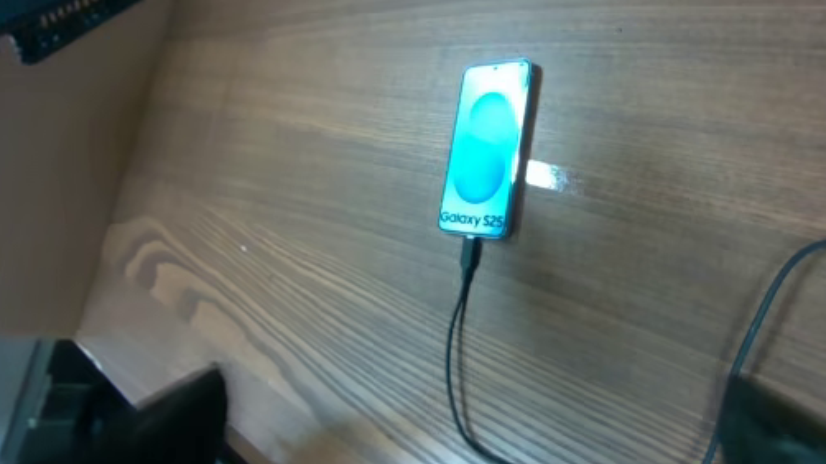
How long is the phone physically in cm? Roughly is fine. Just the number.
14
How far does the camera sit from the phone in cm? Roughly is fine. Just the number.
43
